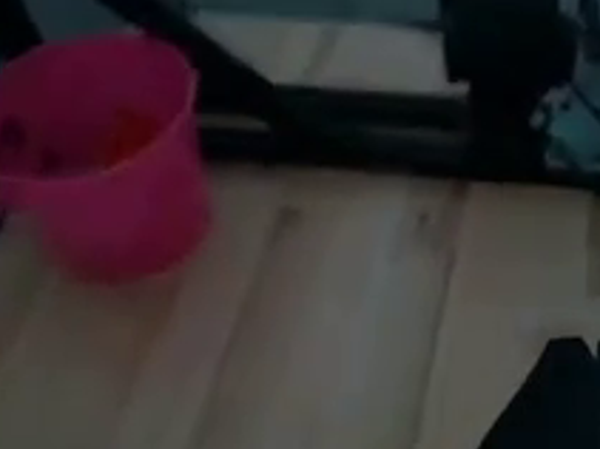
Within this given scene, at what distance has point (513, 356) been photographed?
0.588m

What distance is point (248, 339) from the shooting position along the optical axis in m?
0.634

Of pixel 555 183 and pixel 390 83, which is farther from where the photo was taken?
pixel 390 83

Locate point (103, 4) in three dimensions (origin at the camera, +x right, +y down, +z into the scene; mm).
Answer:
(-127, -148, 663)

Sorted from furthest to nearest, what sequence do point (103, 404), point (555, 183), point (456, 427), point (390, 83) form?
point (390, 83)
point (555, 183)
point (103, 404)
point (456, 427)

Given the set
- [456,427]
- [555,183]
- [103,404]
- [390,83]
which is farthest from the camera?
[390,83]

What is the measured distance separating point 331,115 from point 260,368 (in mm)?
217

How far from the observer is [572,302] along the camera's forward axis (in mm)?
608

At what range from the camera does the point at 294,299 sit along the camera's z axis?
650mm

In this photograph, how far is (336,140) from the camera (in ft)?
2.349

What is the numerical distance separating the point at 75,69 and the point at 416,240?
0.264 metres

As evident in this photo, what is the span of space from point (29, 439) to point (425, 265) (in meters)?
0.271

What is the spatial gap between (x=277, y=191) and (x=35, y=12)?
21.0cm

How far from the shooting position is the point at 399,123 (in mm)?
737

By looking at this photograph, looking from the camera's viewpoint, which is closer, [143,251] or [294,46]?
[143,251]

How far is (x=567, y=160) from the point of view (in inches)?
26.03

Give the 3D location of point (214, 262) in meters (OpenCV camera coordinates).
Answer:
(-0.056, 0.027, 0.685)

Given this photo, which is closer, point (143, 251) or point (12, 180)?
point (12, 180)

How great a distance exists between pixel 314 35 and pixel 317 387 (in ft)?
1.204

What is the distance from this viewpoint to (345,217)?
27.37 inches

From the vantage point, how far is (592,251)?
635mm

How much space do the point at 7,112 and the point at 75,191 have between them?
114 millimetres

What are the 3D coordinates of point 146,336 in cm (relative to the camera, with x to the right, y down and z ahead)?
(-9.7, 7.5, 65.0)
